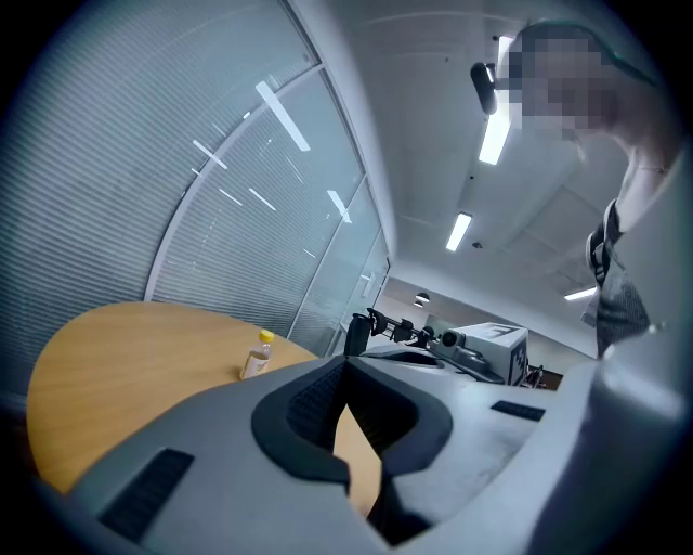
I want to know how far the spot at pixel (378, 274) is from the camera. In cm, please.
Approximately 337.5 centimetres.
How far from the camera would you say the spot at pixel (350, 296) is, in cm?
Approximately 241.3 centimetres.
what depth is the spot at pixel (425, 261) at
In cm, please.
Approximately 413.9 centimetres.
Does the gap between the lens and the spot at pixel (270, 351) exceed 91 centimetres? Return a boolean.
False
